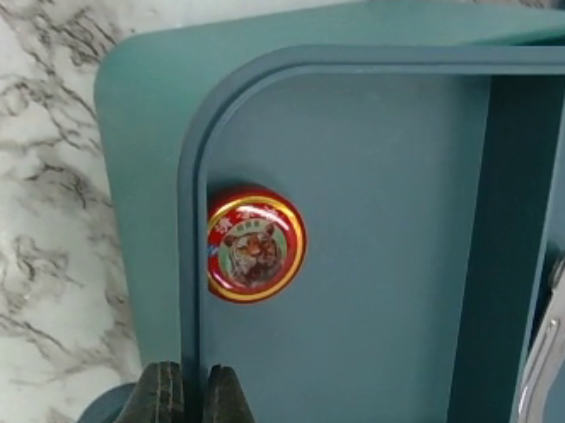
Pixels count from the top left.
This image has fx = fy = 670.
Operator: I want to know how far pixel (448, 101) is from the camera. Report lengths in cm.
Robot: Around 18.1cm.
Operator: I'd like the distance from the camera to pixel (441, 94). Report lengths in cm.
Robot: Around 18.0cm.
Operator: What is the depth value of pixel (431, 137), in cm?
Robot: Around 18.0cm.
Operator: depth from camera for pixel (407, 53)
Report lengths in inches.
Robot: Around 4.8in.
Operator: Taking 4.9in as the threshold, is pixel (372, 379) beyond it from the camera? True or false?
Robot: True.
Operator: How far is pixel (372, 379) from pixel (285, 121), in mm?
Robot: Around 83mm.
